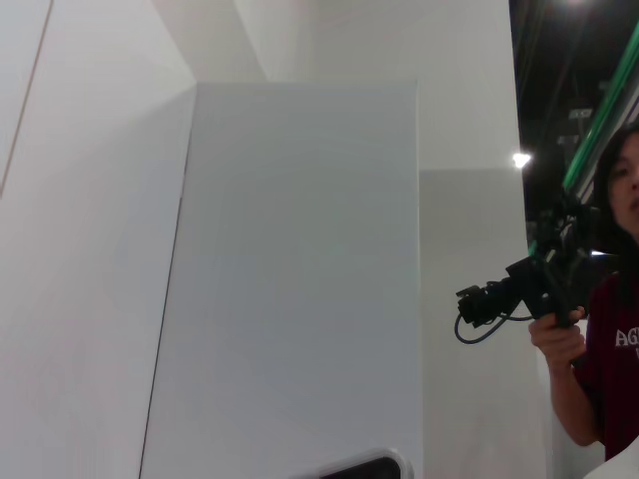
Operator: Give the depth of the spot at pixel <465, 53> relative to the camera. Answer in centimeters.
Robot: 235.0 centimeters
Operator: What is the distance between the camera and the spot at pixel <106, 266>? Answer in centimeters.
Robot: 77.0 centimeters
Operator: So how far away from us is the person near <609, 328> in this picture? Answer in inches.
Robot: 44.9 inches
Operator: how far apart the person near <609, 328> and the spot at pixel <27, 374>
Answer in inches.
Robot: 38.9 inches
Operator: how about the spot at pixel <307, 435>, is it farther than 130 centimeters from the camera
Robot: nope
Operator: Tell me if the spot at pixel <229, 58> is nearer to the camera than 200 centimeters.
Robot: yep
